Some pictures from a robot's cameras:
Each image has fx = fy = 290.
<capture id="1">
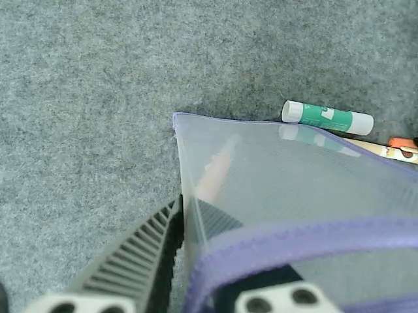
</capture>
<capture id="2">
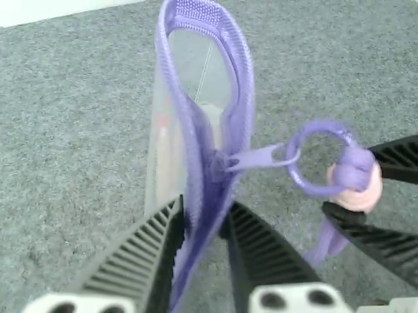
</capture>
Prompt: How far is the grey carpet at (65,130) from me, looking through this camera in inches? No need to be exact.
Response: 13 in

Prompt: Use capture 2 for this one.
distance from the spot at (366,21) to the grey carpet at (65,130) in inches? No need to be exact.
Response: 21 in

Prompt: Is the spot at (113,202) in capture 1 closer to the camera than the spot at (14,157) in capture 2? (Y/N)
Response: Y

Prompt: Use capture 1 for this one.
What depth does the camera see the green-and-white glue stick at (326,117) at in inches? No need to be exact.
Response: 11 in

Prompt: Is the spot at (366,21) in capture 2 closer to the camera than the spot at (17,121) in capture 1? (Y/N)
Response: N

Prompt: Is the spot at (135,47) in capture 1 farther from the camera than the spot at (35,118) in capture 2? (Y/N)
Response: N

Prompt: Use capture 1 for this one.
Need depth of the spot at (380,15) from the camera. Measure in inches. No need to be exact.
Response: 11 in

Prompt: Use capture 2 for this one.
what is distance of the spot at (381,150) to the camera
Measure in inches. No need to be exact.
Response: 5 in

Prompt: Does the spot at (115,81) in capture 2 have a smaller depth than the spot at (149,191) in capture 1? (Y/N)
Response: N

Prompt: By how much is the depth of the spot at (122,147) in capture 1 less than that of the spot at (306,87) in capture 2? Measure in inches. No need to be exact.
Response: 6 in

